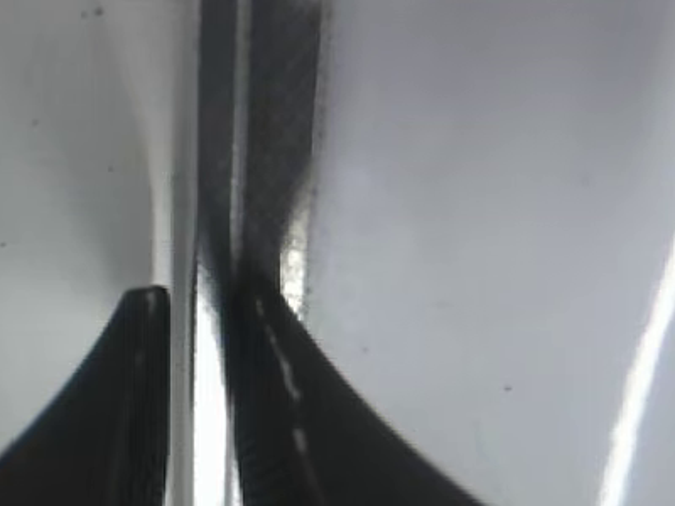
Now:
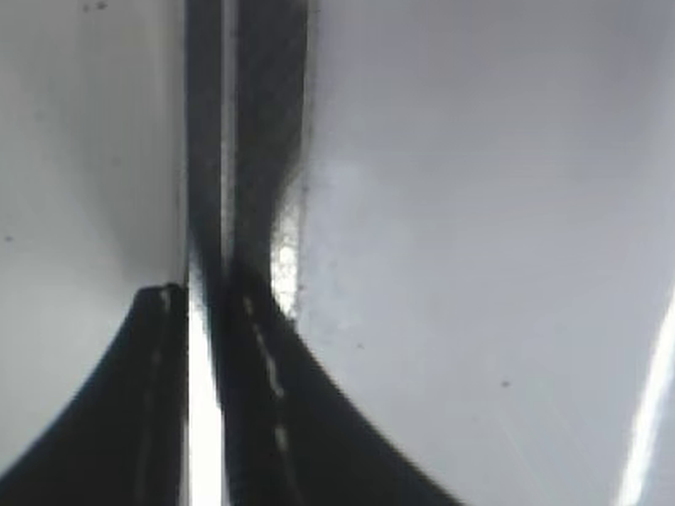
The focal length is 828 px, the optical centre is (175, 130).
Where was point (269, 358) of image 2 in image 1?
on the gripper
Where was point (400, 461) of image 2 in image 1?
on the gripper
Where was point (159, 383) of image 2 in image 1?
on the gripper
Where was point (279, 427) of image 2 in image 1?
on the gripper
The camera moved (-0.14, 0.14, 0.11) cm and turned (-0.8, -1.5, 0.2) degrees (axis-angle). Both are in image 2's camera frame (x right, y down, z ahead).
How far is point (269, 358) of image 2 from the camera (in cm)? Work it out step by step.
Match in image 1: it moves with the camera, so can't triangulate
Estimated depth ≈ 9.4 cm
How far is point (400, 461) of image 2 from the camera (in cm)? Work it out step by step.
Match in image 1: it moves with the camera, so can't triangulate
Estimated depth ≈ 7.5 cm
